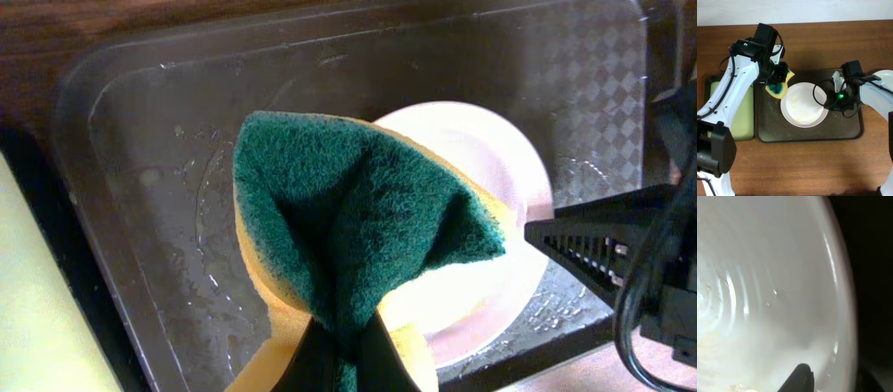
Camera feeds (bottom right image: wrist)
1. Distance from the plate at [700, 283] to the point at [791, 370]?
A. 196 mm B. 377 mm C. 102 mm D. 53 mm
D
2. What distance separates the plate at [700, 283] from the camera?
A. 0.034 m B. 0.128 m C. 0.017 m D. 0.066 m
B
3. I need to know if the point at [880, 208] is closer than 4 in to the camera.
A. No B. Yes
B
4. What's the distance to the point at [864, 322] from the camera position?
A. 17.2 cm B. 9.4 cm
B
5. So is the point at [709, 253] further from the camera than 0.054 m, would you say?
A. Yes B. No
A
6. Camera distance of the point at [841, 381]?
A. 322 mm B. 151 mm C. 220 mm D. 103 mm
D
